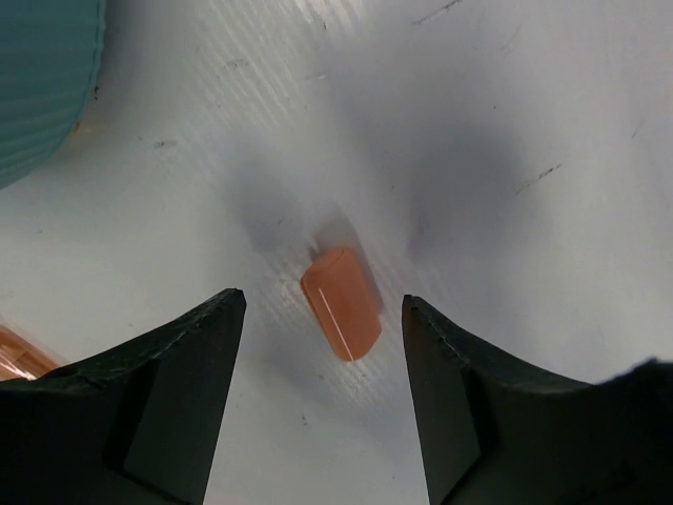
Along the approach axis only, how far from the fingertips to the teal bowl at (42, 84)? Around 1.2 cm.
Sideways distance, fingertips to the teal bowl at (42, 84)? 6.5 cm to the left.
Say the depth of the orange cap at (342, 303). Around 15.5 cm.
